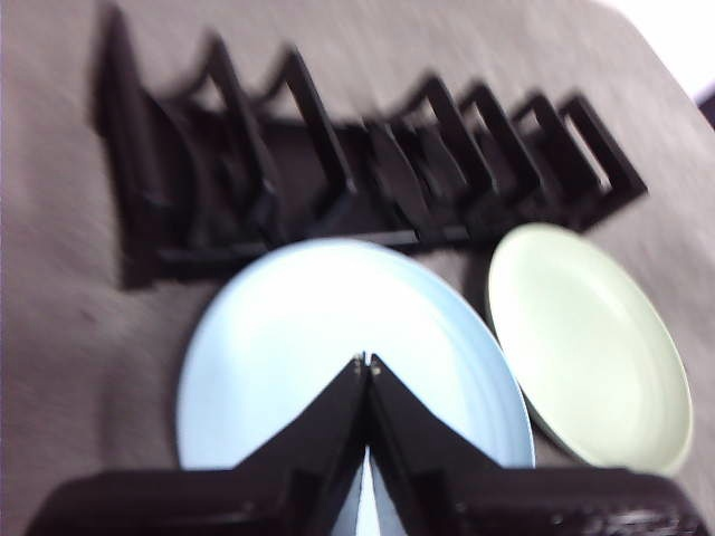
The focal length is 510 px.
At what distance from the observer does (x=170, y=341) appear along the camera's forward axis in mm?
265

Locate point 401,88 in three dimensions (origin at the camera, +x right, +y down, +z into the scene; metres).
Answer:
(0.034, -0.172, 0.485)

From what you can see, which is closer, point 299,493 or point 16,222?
point 299,493

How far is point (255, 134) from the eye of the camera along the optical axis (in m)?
0.27

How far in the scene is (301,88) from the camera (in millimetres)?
299

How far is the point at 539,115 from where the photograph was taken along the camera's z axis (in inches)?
18.47

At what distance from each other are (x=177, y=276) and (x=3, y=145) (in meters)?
0.12

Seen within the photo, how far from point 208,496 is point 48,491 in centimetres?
20.3

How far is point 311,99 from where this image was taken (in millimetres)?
291

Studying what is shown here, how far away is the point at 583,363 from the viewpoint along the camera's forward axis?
0.40 meters

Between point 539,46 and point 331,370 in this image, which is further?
point 539,46

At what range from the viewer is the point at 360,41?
1.626 feet

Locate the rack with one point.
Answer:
(359, 168)

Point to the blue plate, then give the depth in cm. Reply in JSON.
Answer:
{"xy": [335, 346], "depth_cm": 30.7}

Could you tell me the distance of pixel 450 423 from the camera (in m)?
0.31

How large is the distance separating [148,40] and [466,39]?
0.38m

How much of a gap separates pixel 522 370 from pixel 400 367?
0.10 m

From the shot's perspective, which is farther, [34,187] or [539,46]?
[539,46]

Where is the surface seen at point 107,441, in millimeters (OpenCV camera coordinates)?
(-115, 77, 227)
